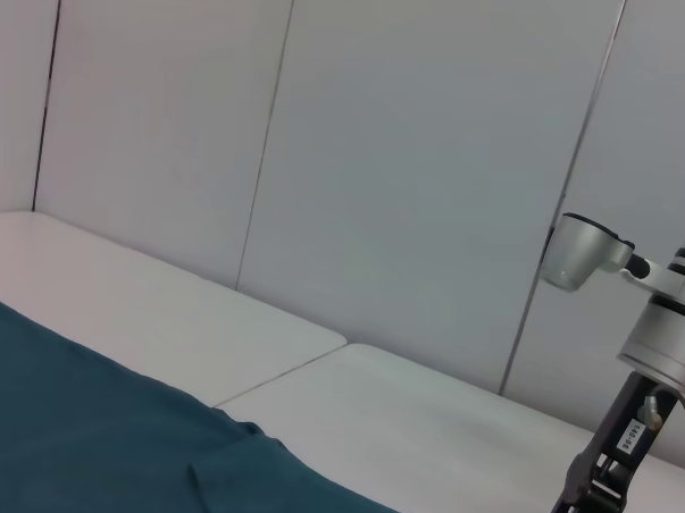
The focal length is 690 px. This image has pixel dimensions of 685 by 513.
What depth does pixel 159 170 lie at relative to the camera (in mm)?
996

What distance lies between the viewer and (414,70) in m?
0.812

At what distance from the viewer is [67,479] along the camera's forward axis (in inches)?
18.46

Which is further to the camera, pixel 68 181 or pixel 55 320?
pixel 68 181

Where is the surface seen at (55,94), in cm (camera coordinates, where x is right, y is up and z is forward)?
(-43.7, 24.7, 106.4)

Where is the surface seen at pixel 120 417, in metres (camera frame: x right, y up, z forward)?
(-0.179, -0.130, 0.561)

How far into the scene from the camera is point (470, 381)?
825 millimetres

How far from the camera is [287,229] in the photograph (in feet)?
2.998

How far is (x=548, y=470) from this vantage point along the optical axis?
650mm

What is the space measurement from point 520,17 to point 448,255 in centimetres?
27.2

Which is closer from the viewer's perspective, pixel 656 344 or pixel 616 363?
pixel 656 344

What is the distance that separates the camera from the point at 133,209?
102.7 centimetres

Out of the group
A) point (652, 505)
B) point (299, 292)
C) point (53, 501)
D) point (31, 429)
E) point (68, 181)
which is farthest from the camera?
point (68, 181)

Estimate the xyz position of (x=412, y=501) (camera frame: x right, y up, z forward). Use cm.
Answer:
(5.5, -19.2, 54.4)

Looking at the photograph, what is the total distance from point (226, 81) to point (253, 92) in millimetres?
45

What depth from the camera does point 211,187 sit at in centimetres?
96.0

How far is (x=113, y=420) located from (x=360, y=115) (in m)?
0.470

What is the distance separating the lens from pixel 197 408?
59.1cm

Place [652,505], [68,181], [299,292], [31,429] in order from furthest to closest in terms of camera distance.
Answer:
[68,181] → [299,292] → [652,505] → [31,429]

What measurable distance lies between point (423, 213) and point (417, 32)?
209 millimetres

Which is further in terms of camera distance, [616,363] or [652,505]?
[616,363]

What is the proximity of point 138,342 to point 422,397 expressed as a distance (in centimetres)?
30.6

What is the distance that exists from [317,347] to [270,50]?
38.4cm
